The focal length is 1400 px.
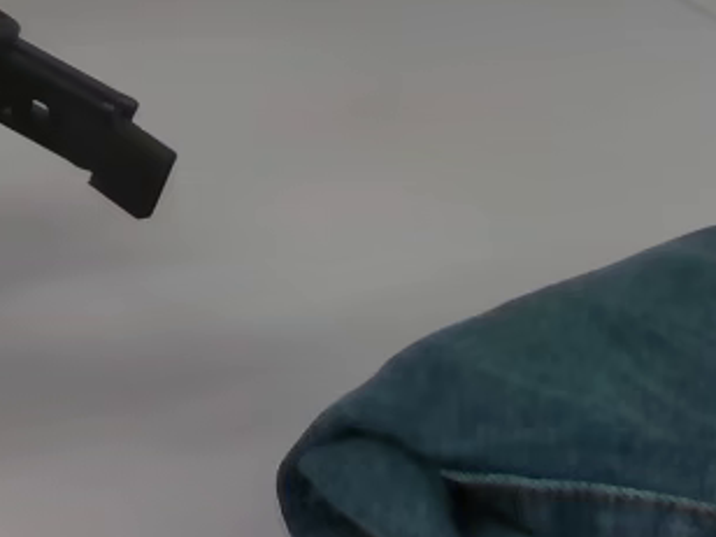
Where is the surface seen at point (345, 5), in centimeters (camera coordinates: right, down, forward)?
(-0.6, -13.0, 69.1)

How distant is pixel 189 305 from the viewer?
46.6cm

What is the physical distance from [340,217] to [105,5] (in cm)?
25.4

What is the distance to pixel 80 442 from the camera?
40.7 centimetres

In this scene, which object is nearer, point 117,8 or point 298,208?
point 298,208

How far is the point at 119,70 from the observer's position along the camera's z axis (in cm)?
63.6

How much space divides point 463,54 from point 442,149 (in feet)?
0.32

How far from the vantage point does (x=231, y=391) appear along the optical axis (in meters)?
0.42

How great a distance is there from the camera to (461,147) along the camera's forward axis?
0.55m

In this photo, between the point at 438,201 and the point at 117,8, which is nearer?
the point at 438,201

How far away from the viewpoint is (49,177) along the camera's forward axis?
552 millimetres

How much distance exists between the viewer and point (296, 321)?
454 millimetres

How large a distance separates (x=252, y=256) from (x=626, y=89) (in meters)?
0.19

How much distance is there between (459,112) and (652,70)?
0.09 meters

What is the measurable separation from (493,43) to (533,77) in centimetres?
4.5

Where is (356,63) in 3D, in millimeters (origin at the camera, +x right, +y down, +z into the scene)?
(-1, -92, 632)

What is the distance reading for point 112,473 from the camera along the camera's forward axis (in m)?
0.40

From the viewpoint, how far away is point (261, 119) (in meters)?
0.59

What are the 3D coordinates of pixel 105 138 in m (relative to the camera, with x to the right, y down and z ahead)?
(-0.071, -0.037, 0.397)

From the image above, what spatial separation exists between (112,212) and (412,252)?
0.376 ft
